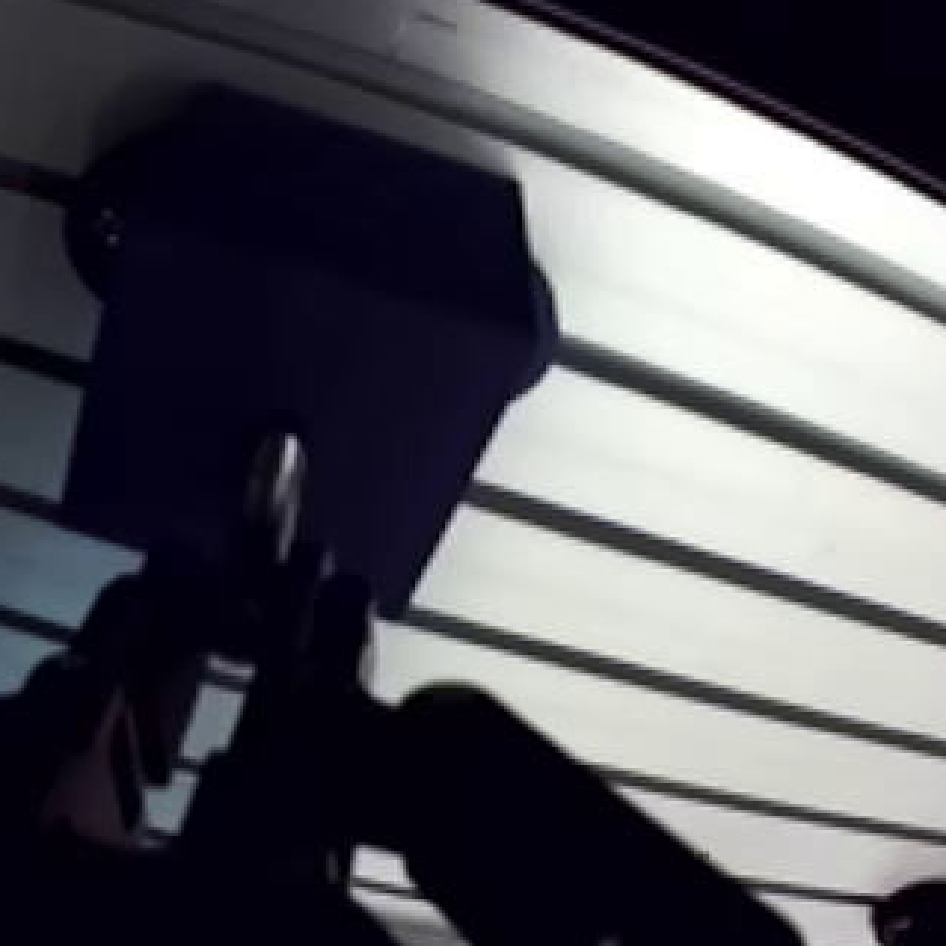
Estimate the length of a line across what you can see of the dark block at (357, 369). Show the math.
Actual span ≈ 7.4 cm
Endpoints: (102, 294), (500, 412)
Span in pixels = √((500 − 102)² + (412 − 294)²) = 415 px
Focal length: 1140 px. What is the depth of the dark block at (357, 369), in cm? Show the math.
Distance from the camera = focal length × actual span / span in pixels = 1140 × 7.4 / 415 = 20.3 cm
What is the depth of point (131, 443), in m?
0.210
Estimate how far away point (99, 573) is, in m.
0.325
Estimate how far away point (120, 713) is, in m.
0.131
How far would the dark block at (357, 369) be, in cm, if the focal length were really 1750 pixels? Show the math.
Distance from the camera = focal length × actual span / span in pixels = 1750 × 7.4 / 415 = 31.2 cm
